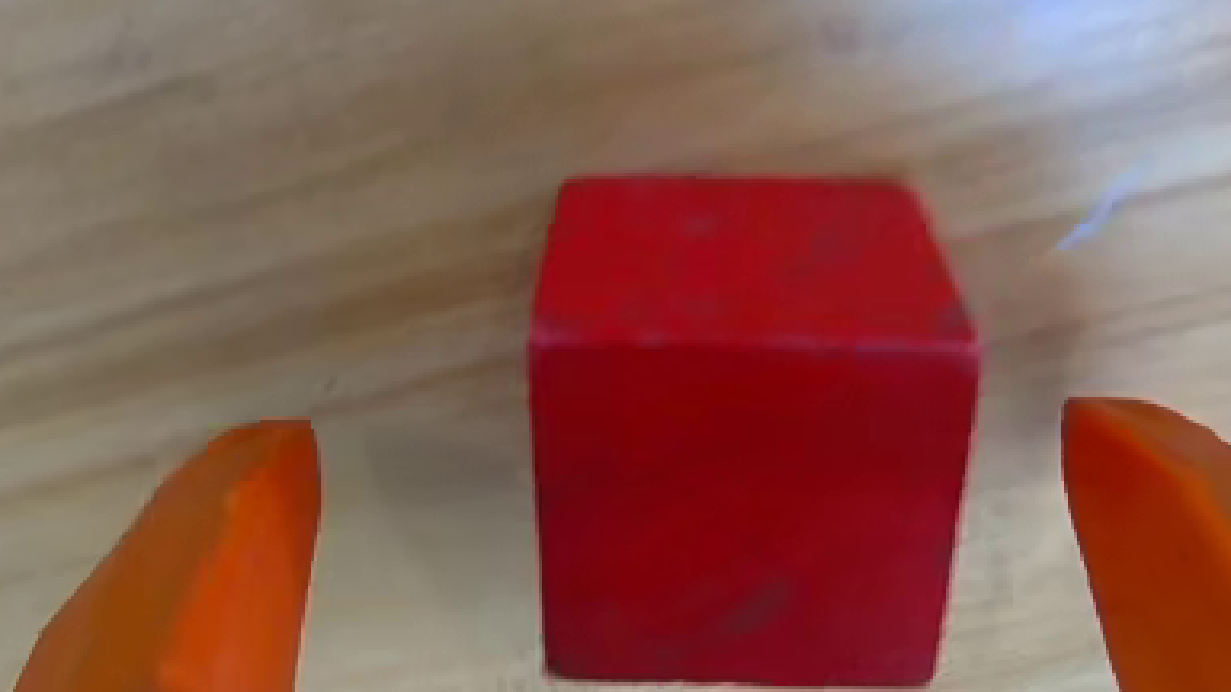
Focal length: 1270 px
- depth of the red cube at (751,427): 4.4 inches.
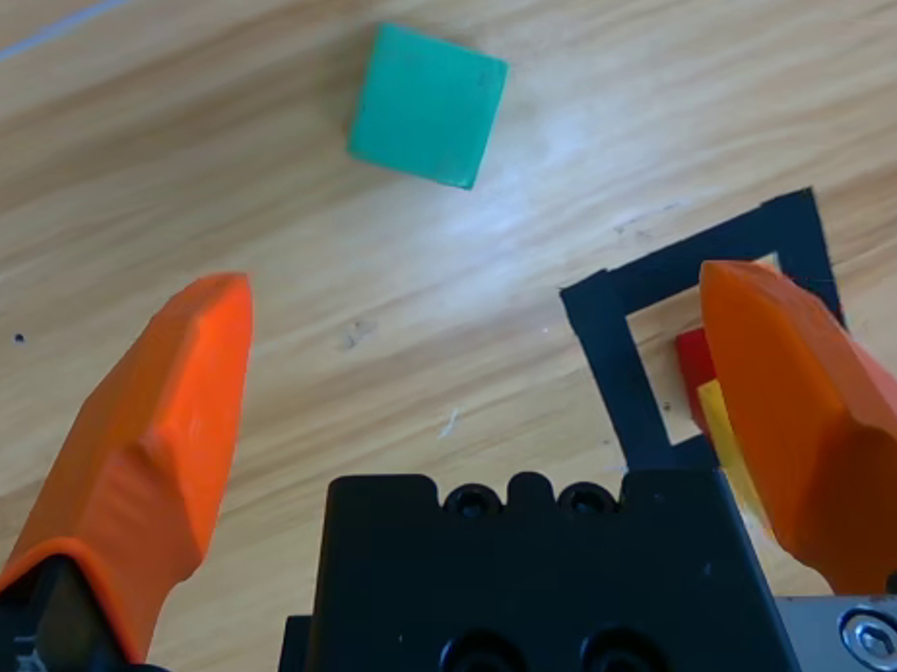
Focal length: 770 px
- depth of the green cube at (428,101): 8.8 inches.
